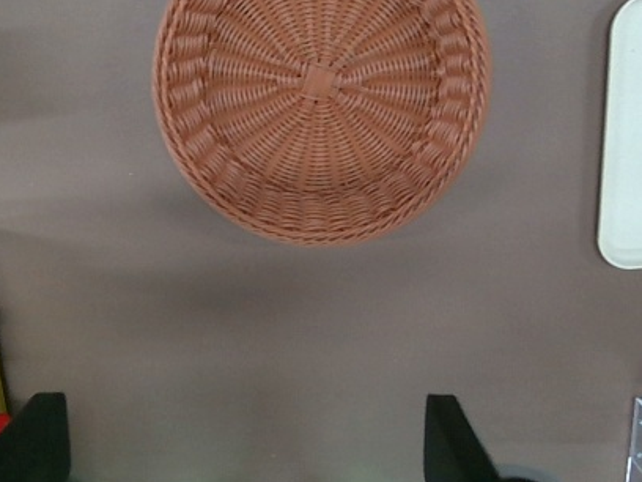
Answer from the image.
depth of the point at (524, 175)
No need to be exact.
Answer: The point at (524, 175) sits about 61 cm away.
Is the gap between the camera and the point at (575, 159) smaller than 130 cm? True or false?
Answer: true
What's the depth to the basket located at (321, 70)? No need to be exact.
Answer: The basket located at (321, 70) sits about 56 cm away.
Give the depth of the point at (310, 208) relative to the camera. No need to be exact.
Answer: Maybe 59 cm.
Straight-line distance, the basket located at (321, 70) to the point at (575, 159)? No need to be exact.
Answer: Roughly 26 cm in a straight line.
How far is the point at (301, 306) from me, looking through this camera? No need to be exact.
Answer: 65 cm.
